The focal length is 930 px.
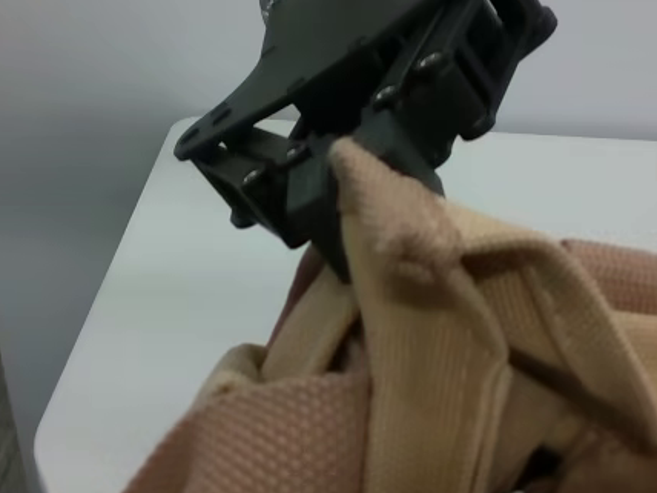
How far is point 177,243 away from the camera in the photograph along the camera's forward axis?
658 millimetres

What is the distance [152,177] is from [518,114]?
1.059ft

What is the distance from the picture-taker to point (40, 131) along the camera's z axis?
2.753 feet

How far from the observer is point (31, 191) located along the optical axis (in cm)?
87.6

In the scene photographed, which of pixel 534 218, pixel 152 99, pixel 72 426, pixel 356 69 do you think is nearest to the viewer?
pixel 356 69

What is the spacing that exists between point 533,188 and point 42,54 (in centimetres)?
43.1

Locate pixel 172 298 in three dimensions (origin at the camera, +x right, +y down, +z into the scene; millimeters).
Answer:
(-102, 34, 606)

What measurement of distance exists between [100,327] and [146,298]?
0.038 metres

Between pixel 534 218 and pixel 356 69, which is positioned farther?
pixel 534 218

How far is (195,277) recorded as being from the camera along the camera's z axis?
626 mm

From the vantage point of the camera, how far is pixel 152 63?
79.7cm

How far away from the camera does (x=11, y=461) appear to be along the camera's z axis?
59.05 inches

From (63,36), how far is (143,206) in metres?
0.197

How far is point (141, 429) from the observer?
0.513 metres

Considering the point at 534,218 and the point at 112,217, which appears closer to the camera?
the point at 534,218

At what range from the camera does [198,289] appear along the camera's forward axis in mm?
615

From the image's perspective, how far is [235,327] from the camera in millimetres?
586

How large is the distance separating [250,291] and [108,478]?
17.2 centimetres

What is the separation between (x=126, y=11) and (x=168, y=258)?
0.821 ft

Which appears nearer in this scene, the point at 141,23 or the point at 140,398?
the point at 140,398

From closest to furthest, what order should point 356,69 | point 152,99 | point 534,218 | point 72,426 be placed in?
point 356,69
point 72,426
point 534,218
point 152,99

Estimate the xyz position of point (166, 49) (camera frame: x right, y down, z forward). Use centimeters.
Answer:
(-13.9, -16.9, 78.9)

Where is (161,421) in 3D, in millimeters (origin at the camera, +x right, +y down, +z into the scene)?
(-92, 97, 518)
